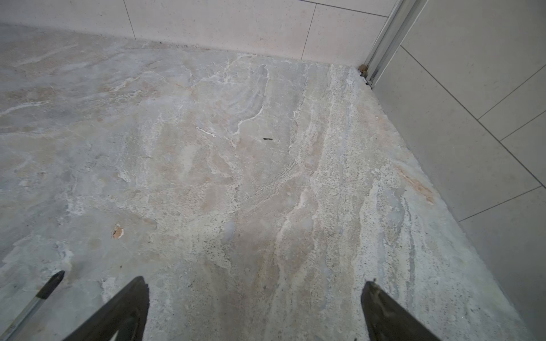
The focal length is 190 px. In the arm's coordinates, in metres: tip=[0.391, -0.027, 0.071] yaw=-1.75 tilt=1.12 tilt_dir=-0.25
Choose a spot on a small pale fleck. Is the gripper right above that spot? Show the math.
Small pale fleck: at (118, 230)
Spot straight below the gripper: (251, 303)
Offset right in the picture ≈ -0.108 m
Offset up in the picture ≈ 0.046 m
Picture right, in the arm's axes = (cos(yaw), sin(yaw)) = (cos(-1.75), sin(-1.75)) = (-0.178, -0.984)
Picture up, in the arm's axes = (-sin(yaw), cos(yaw)) = (0.984, -0.178)
Move = offset right · picture right + offset up · picture up = -0.108 · (-0.178, -0.984) + 0.046 · (0.984, -0.178) = (0.064, 0.098) m
New position = tip + move = (0.391, -0.027) + (0.064, 0.098) = (0.455, 0.071) m
Distance to move = √(0.064² + 0.098²) = 0.117 m
Lined up (within 0.02 m)? 0.117 ≥ 0.02, so no
